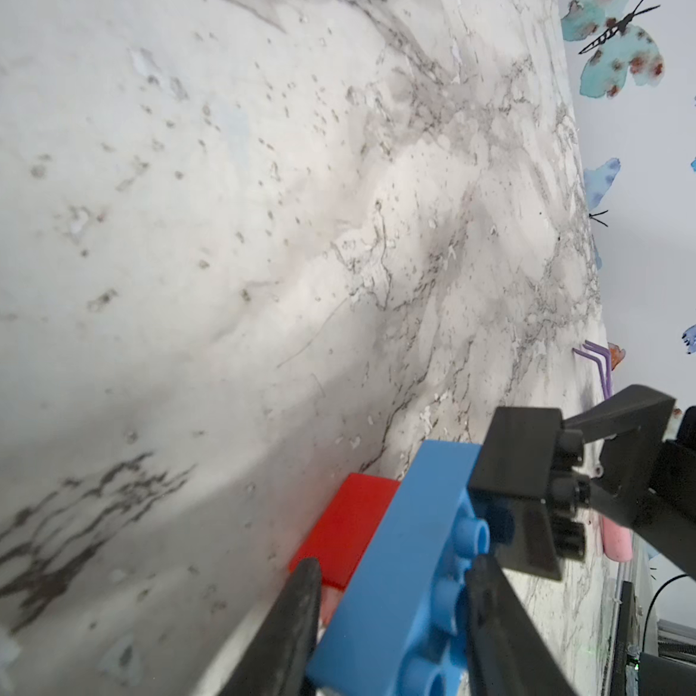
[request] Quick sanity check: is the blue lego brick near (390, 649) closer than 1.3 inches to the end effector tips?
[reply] Yep
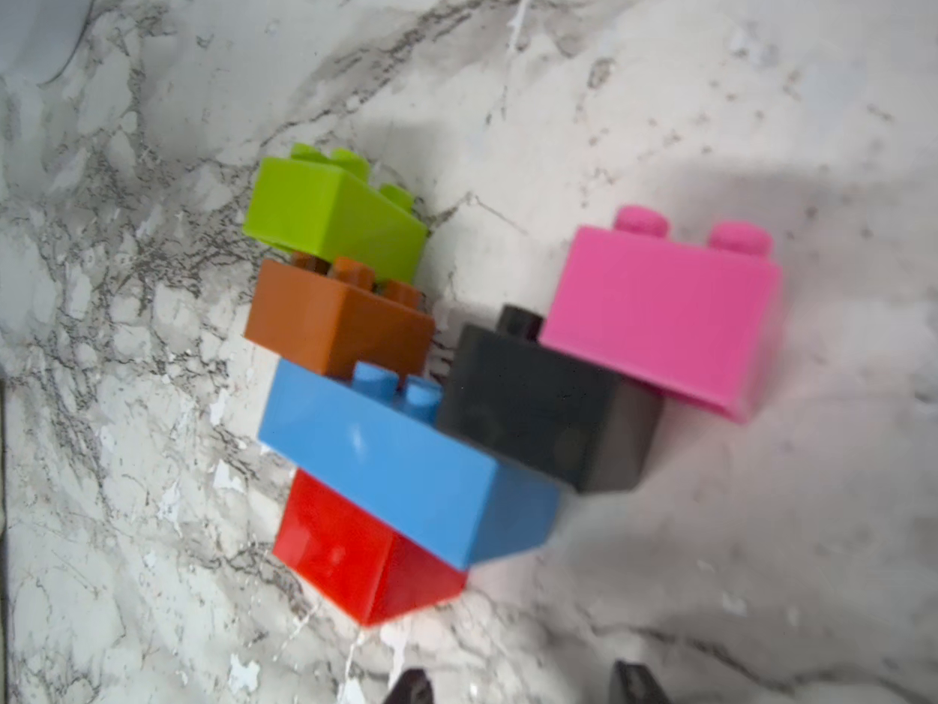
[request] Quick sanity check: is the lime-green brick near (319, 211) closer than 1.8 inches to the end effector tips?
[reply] Nope
